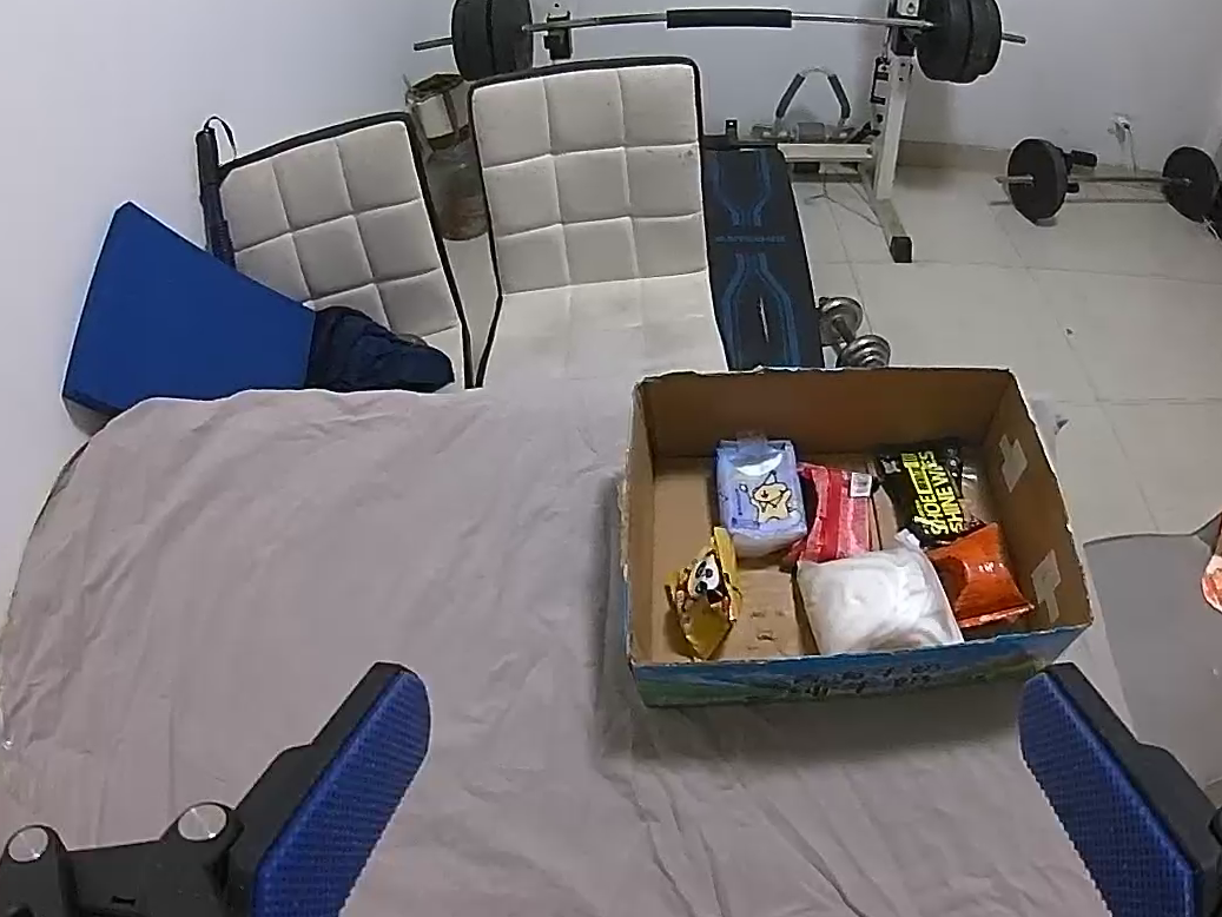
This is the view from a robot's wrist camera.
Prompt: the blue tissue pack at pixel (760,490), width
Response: 0.074 metres

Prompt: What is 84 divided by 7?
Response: It is 12

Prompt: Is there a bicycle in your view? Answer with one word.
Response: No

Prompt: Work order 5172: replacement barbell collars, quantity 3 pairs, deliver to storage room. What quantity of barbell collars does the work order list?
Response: 3 pairs

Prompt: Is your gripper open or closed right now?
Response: My gripper is open.

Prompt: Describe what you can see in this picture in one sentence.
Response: An open cardboard box holding several colourful packets sits on a surface covered with a greyish cloth, with padded floor chairs and weightlifting equipment behind it.

